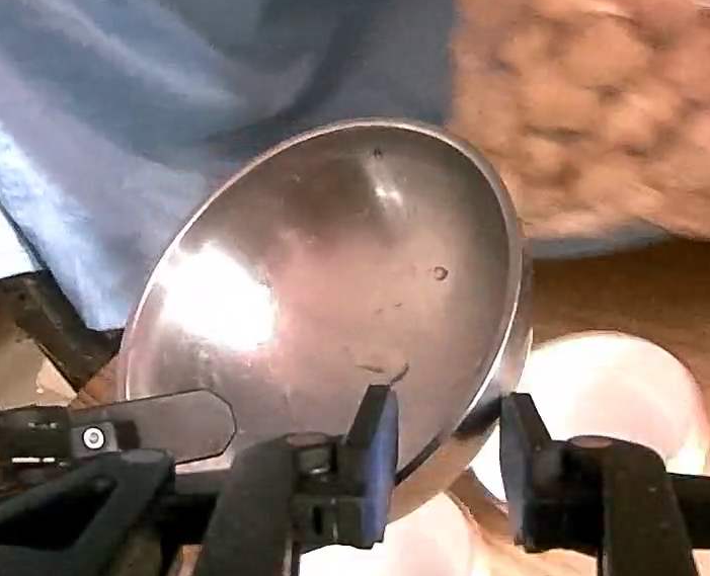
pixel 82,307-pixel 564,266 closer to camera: Pixel 564,266.
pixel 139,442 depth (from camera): 17.7 cm.
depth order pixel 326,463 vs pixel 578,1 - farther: Pixel 578,1.
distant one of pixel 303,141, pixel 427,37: Pixel 427,37.
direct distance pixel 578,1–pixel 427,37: 18.8 cm.
